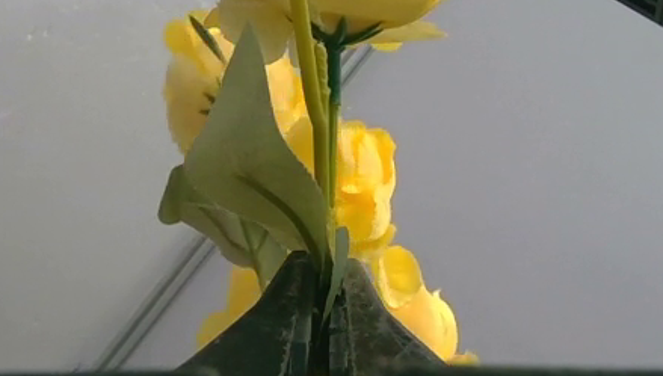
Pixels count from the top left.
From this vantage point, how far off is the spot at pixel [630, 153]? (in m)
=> About 0.815 m
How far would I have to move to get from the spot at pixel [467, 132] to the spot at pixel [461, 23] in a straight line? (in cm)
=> About 16.1 cm
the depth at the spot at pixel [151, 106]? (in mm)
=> About 749 mm
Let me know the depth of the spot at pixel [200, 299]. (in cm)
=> About 98.6 cm
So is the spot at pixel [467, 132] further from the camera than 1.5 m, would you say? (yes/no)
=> No
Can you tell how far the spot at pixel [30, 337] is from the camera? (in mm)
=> About 843 mm
